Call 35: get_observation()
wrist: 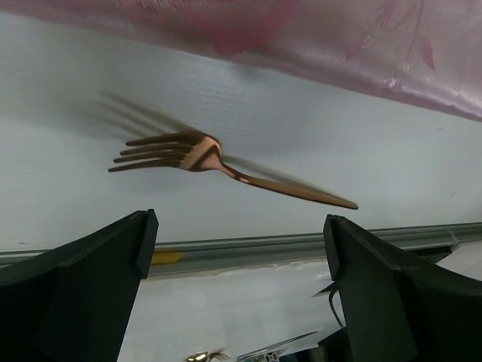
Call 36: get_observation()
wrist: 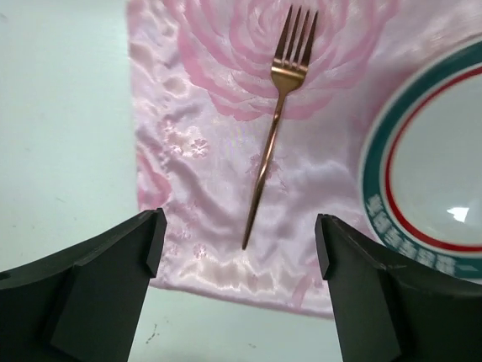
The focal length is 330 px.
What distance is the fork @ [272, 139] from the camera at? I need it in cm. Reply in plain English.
It's 27.2 cm away.
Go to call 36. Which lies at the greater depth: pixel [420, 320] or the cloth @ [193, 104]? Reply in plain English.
That would be the cloth @ [193, 104].
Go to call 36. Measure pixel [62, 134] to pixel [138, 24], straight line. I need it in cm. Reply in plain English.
About 12.8 cm.
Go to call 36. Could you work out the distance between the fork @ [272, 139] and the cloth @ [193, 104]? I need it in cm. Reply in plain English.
The distance is about 7.0 cm.
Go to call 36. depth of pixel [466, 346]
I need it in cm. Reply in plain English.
Roughly 5.2 cm.
